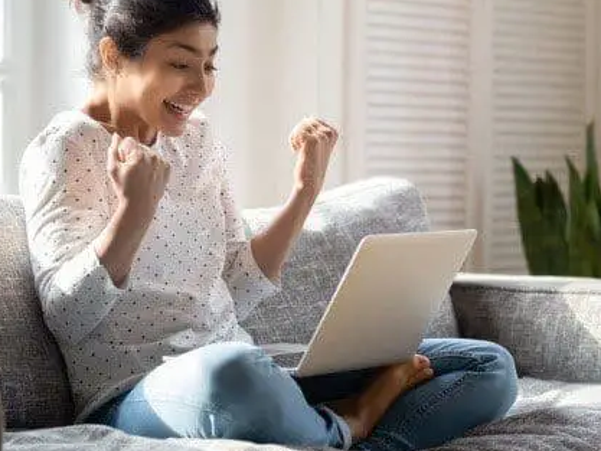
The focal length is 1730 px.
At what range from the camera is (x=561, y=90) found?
4.82 meters

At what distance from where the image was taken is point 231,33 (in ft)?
13.1

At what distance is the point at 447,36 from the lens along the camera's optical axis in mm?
4441

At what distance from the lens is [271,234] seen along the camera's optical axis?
2.98 meters

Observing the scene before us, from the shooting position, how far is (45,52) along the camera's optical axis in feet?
12.4

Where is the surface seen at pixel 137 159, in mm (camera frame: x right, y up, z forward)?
(-233, 95, 2459)

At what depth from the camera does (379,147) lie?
4.27 m

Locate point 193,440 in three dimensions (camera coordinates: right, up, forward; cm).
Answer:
(-14, -29, 234)

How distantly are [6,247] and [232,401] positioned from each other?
57cm

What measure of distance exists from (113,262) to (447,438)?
61 centimetres

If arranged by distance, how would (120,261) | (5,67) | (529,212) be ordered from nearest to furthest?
(120,261) → (5,67) → (529,212)

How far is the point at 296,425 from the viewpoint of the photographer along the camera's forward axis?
2.39 m

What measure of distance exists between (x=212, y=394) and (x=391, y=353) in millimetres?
446

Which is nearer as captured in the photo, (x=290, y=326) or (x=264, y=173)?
(x=290, y=326)

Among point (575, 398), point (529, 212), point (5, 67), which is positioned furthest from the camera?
point (529, 212)

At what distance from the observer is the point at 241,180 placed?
403 centimetres

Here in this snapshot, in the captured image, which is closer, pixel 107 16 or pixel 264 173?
pixel 107 16

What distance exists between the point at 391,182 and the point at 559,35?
1.46m

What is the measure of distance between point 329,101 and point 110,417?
5.48 ft

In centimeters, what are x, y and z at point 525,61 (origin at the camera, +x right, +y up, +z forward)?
(60, 44, 468)

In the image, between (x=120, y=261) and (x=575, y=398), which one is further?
(x=575, y=398)

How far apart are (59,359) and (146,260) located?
0.68ft

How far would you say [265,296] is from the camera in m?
2.99
